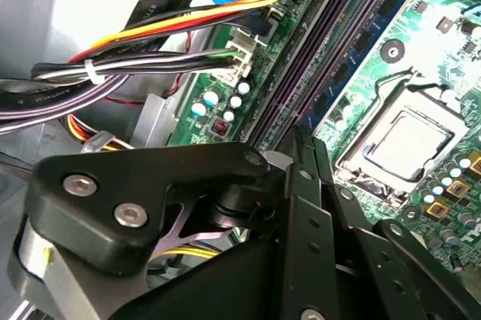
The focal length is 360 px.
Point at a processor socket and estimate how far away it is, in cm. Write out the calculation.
Pixel: (410, 136)
Opposite edges: (366, 189), (439, 89)
Size in the image = √((439 − 366)² + (189 − 89)²) = 124 px
Actual size ≈ 7.0 cm
Depth = focal length × actual size / size in the image = 360 × 7.0 / 124 = 20.3 cm
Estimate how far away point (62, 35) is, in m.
0.199
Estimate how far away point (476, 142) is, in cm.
20.2
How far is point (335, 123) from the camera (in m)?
0.201
